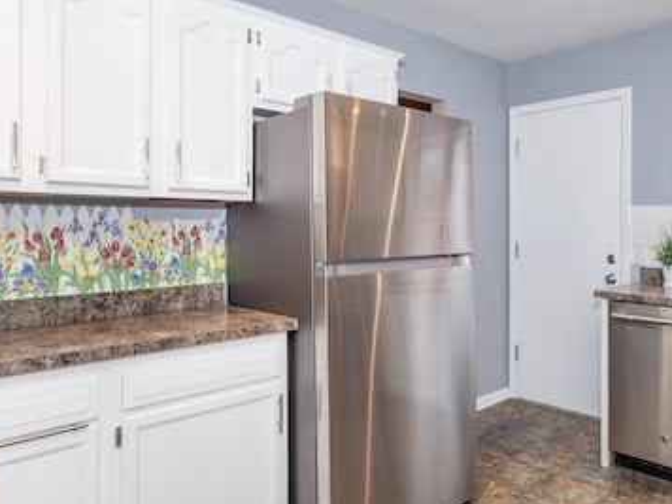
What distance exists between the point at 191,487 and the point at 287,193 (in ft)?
3.53

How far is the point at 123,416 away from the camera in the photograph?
6.20 ft

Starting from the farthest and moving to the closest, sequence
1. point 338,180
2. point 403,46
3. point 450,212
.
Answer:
point 403,46 → point 450,212 → point 338,180

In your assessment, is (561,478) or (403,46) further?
(403,46)

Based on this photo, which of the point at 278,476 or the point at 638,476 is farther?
the point at 638,476

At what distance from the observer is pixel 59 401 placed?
1.77m

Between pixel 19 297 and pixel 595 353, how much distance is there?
125 inches

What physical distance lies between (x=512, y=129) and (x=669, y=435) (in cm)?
228

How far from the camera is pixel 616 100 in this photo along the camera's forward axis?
3.38m

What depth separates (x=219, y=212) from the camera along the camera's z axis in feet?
8.69

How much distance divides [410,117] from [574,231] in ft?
6.35

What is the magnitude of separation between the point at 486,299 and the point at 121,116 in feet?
8.94

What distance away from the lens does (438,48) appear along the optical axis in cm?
358

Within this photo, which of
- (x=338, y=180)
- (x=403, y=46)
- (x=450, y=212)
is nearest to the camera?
(x=338, y=180)

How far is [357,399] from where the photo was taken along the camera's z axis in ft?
7.03

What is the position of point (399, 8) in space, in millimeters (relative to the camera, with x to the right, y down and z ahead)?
(367, -1381, 3089)

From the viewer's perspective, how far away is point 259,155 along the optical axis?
7.78ft

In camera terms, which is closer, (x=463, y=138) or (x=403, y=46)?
(x=463, y=138)

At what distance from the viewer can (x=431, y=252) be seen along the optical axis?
2365 millimetres

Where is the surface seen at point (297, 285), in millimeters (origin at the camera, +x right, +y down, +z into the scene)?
(-132, 122, 2164)

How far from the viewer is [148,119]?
2136 mm

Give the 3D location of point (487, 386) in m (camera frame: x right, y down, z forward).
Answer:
(1.09, 0.94, 3.95)

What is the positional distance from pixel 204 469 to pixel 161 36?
1.55 m
